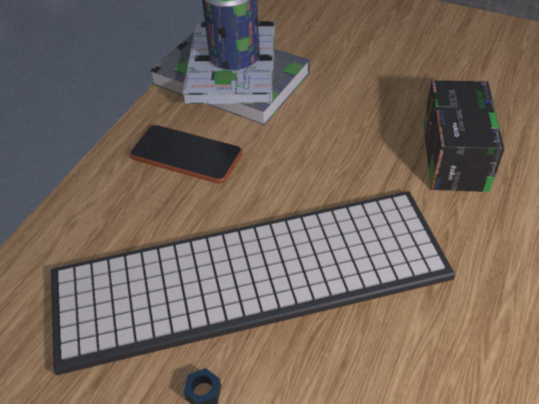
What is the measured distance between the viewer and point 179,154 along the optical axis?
2.739 feet

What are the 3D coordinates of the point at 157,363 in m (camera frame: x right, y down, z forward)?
(-0.114, 0.165, 0.644)

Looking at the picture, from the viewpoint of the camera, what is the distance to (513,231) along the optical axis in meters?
0.741

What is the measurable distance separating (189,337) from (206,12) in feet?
1.432

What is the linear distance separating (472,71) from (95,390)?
0.692 m

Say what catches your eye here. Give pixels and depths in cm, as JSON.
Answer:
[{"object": "phone", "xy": [187, 153], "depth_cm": 83.5}, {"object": "keyboard", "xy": [240, 279], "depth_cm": 68.8}]

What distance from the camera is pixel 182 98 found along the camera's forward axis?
3.038 feet

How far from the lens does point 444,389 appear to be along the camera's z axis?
615mm

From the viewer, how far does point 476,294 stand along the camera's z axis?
68.6 centimetres

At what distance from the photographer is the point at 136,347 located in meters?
0.641

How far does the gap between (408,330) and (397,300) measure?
0.037m

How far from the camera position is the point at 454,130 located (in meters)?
0.749

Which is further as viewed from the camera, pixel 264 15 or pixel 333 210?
pixel 264 15

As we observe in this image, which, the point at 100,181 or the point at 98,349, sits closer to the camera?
the point at 98,349

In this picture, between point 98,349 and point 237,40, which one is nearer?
point 98,349

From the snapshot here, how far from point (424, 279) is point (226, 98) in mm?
371

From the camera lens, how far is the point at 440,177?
0.769 metres

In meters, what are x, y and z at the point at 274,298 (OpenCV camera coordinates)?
(0.006, 0.103, 0.671)
